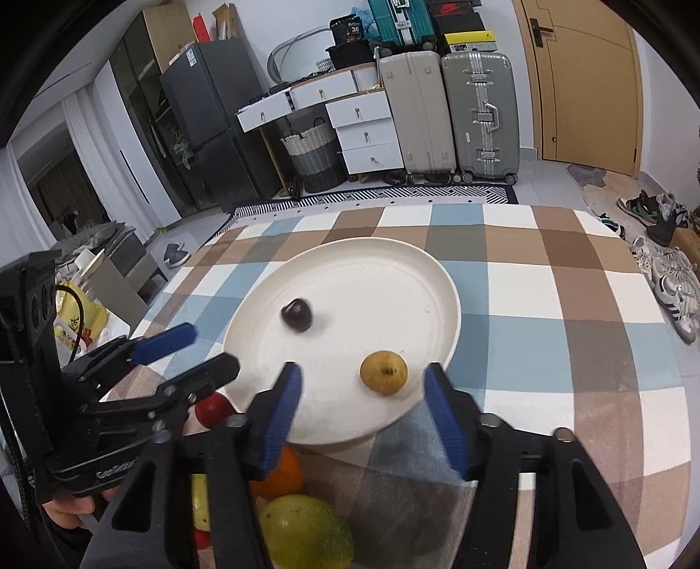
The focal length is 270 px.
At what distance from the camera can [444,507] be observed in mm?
114

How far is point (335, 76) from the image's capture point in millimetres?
1028

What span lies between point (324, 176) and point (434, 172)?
2.277ft

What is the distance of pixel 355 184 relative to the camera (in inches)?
62.59

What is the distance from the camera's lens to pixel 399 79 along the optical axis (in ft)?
3.169

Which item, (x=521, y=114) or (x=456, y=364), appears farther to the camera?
(x=521, y=114)

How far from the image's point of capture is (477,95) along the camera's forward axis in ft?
2.927

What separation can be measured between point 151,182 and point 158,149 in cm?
50.7

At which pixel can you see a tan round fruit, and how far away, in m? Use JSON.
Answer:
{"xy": [383, 372], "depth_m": 0.163}

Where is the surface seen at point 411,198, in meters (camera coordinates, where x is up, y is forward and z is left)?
(0.535, 1.290, -0.249)

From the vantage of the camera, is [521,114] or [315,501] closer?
[315,501]

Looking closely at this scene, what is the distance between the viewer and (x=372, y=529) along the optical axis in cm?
11.4

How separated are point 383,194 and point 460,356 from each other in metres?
1.371

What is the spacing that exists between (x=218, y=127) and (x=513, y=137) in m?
1.836

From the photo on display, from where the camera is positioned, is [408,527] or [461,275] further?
[461,275]

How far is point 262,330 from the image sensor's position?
24.2 cm

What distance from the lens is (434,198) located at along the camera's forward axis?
1240 millimetres

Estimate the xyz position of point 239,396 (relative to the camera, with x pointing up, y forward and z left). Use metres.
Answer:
(-0.070, 0.177, 0.092)
